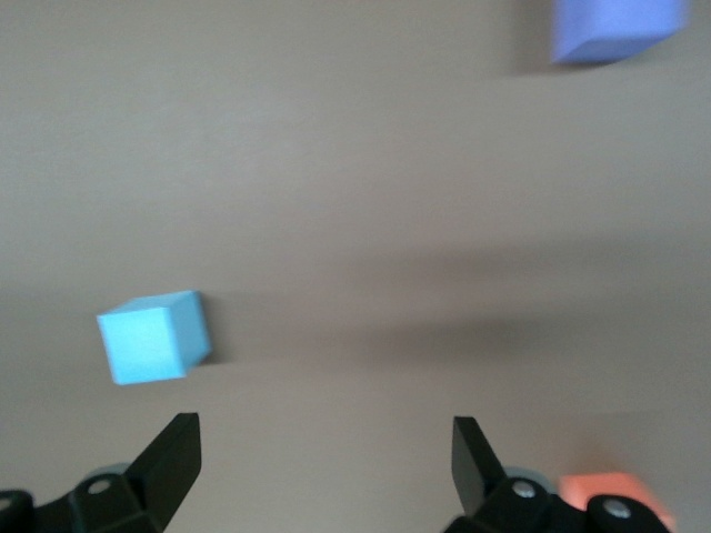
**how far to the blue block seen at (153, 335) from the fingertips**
about 24.7 centimeters

